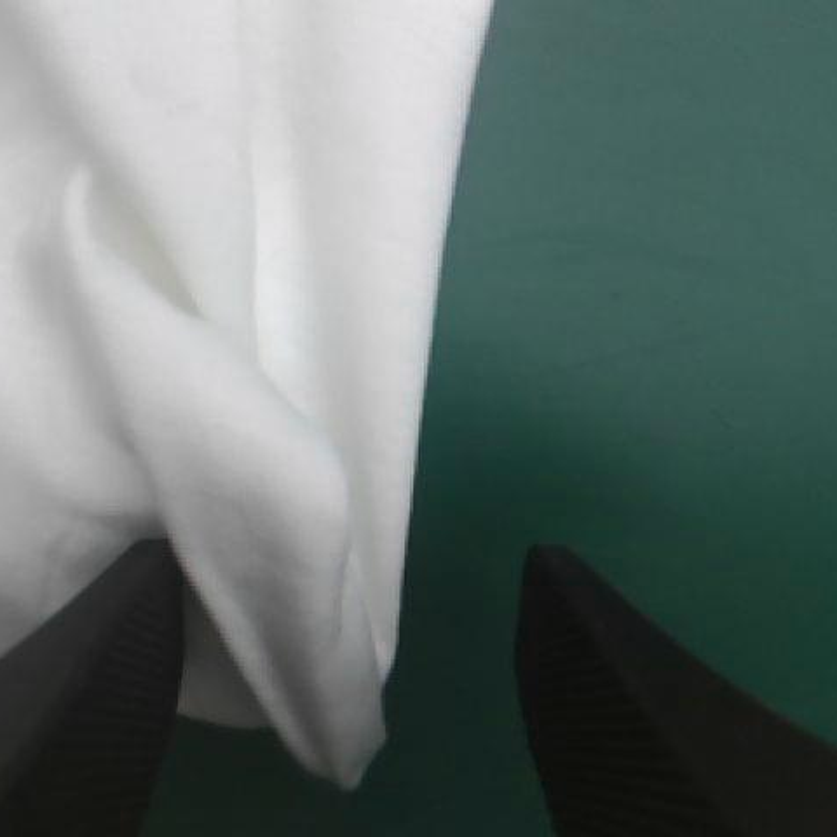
How far is the teal-green cover at (658, 262) from the tool's pointing line, up or down, in the wrist camera image?
Answer: A correction of 4.1 centimeters up.
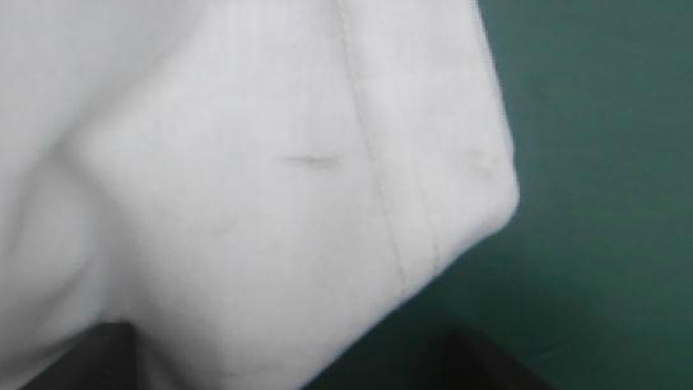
How far is the stitched hem at (419, 182) from the tool's pointing line, up or down, in the wrist camera image?
Answer: A correction of 3.8 centimeters up.
